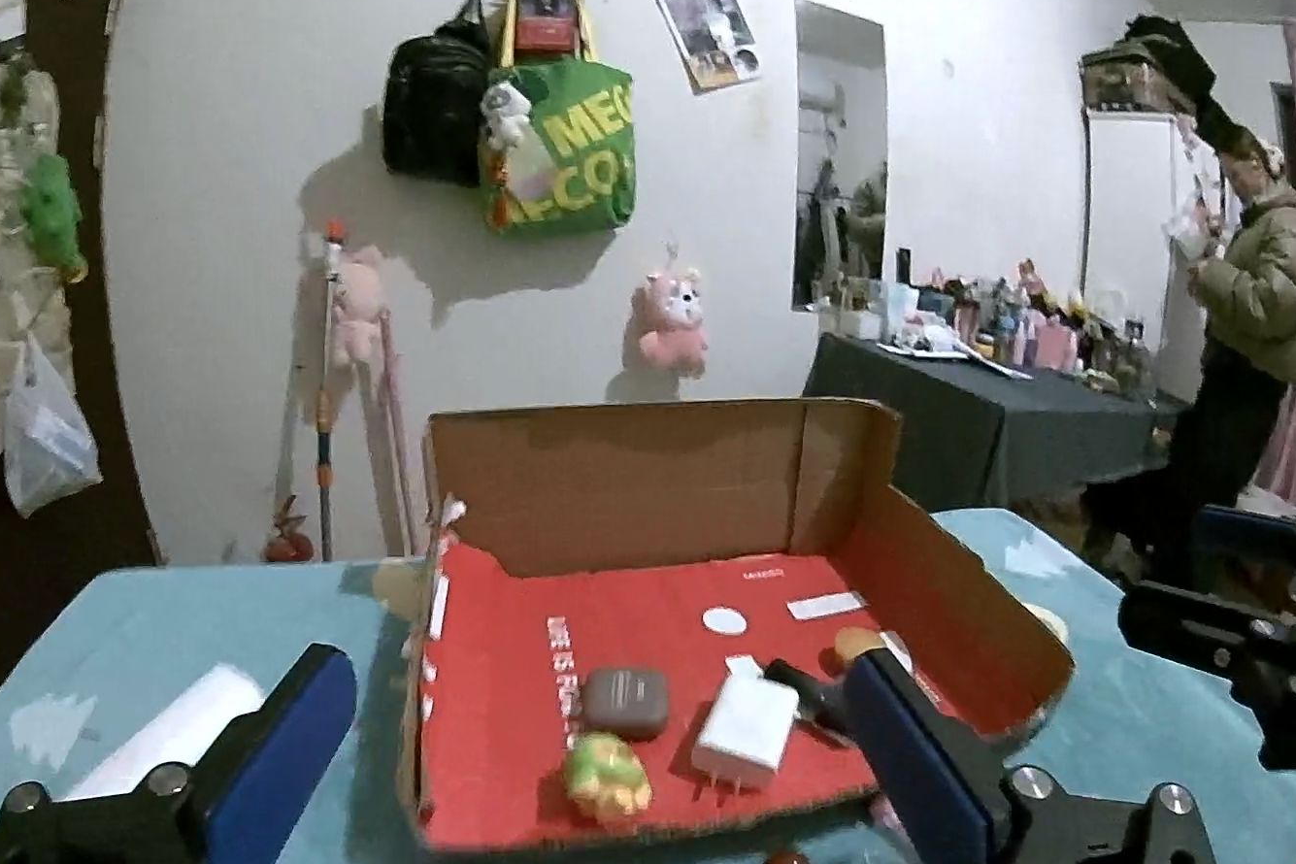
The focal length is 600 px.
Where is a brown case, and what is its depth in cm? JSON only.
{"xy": [625, 702], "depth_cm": 31.6}
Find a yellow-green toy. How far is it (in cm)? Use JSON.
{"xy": [606, 775], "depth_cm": 25.1}
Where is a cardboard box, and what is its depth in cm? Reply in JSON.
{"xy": [649, 483], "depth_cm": 45.1}
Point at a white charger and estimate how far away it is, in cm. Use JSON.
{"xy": [746, 730], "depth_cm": 28.4}
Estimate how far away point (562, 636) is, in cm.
39.9
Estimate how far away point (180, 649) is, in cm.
35.7
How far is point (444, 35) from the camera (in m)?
0.963
